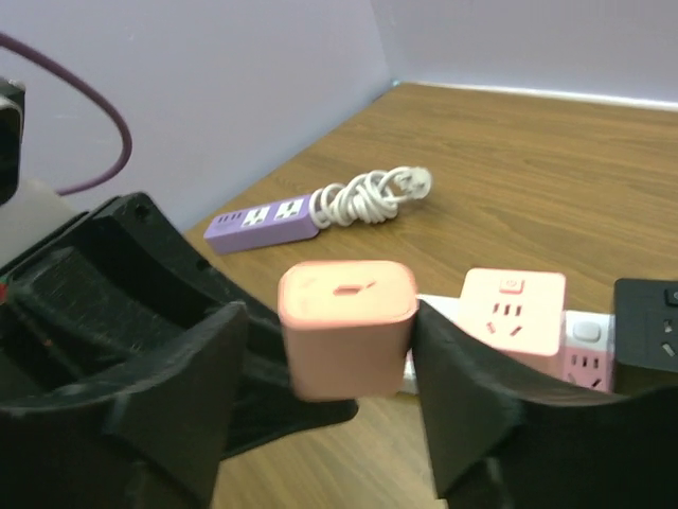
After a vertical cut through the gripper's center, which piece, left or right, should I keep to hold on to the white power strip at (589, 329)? right
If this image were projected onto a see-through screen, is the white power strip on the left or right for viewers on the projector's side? right
